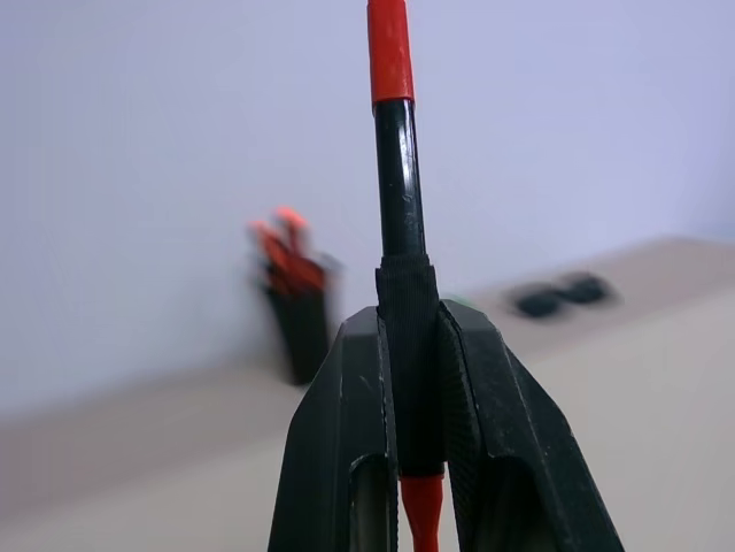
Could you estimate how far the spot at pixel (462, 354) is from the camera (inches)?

2.9 in

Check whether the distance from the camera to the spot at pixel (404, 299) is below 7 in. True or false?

true

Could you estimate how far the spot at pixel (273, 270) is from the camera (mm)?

464 mm

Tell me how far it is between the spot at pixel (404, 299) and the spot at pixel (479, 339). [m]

0.020 m

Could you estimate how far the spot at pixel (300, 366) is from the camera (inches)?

18.8 in

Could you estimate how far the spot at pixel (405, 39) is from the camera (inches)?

4.0 in

